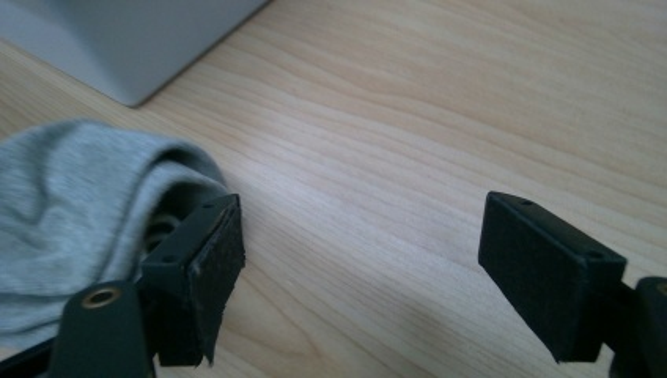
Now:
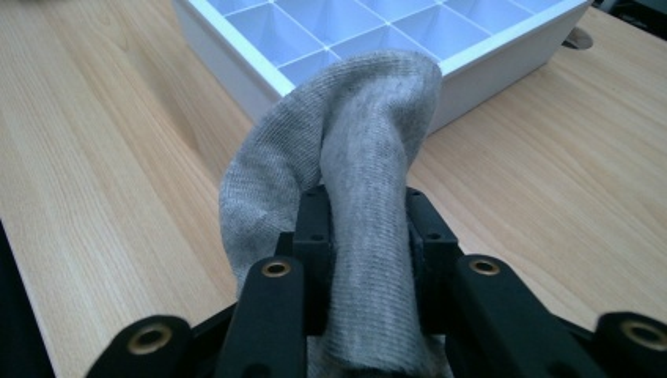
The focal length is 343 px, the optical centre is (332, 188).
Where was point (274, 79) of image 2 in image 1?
out of view
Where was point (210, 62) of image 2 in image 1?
out of view
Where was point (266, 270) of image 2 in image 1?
on the gripper
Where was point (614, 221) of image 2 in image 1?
[486, 30]
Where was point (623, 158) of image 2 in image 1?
out of view
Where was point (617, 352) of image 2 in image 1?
on the gripper
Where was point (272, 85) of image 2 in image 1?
out of view
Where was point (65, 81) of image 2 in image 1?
out of view
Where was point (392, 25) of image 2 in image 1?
out of view
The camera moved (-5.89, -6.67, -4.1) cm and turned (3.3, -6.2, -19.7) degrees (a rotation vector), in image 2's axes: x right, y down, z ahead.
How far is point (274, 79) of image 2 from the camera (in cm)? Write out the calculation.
Match in image 1: out of view, so can't triangulate
Depth by eye ≈ 17.9 cm
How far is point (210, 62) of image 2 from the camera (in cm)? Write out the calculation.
Match in image 1: out of view, so can't triangulate
Depth by eye ≈ 28.2 cm
